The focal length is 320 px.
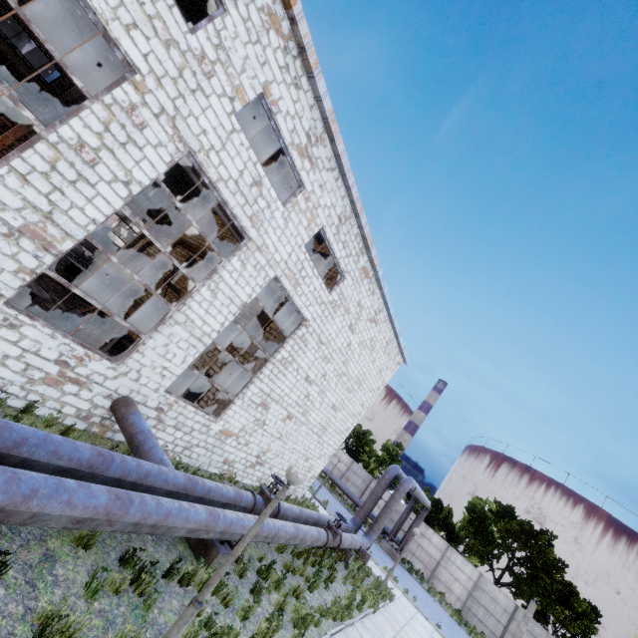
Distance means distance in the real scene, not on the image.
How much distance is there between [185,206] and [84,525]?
81.6 ft

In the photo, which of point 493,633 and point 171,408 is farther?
point 493,633

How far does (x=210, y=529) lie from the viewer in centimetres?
664

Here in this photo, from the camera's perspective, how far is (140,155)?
6.98 metres

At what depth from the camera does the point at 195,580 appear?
662 centimetres

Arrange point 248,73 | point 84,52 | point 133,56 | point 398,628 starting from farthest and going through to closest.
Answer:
point 84,52
point 398,628
point 248,73
point 133,56

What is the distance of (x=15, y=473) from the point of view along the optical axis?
3893 mm

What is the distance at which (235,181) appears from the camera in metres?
8.70

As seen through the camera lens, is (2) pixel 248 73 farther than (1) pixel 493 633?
No

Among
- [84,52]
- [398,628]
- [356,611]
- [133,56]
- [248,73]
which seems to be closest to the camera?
[133,56]

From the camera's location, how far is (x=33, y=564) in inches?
181

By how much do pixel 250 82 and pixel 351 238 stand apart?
21.2 ft

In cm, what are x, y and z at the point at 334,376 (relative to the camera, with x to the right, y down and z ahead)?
(79, 294, 1638)

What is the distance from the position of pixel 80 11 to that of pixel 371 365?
56.2ft

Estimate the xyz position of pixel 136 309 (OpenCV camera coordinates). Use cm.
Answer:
(-843, -44, 1470)

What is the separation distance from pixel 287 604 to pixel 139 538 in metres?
4.30

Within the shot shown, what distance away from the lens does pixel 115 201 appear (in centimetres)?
700

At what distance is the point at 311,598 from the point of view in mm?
9938

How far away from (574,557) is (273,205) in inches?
3841

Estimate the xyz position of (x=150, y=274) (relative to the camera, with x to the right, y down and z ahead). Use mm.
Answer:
(-11521, -3025, 21750)

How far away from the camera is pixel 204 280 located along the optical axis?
9.39 meters

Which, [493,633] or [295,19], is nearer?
[295,19]

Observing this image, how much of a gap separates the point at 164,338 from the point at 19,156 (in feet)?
16.2
